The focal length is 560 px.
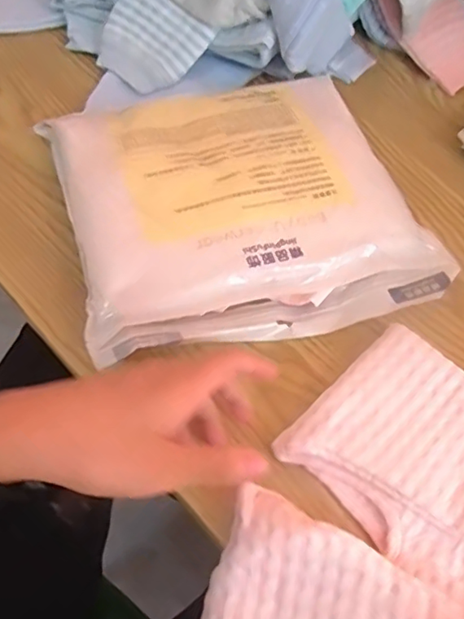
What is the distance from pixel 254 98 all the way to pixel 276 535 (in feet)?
1.222

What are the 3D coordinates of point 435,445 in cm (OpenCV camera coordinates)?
(13.9, 9.3, 37.9)

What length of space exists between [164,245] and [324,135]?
183 mm

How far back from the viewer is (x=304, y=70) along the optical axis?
549 millimetres

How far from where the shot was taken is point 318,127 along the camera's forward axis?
0.496 metres

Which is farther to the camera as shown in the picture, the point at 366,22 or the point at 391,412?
the point at 366,22

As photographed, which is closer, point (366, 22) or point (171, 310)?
point (171, 310)

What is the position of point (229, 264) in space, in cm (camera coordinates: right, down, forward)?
(-0.2, -3.3, 41.0)

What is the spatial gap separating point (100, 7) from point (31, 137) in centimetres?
17.5

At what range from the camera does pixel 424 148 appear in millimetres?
550

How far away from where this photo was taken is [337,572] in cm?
31.8

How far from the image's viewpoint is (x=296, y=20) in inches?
19.76

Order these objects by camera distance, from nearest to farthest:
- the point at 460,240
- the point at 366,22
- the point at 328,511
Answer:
the point at 328,511 → the point at 460,240 → the point at 366,22

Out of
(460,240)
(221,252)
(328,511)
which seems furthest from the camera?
(460,240)

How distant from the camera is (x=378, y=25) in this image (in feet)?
2.050

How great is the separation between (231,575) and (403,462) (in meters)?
0.133

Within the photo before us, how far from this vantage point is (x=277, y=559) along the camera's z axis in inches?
12.69

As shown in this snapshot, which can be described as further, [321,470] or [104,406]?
[321,470]

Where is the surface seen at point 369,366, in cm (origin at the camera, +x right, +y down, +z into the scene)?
(9.9, 4.2, 40.5)

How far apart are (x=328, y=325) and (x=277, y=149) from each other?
6.06 inches

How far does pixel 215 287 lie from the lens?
405mm

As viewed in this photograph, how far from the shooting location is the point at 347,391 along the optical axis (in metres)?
0.393

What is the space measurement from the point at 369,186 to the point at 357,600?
12.11 inches
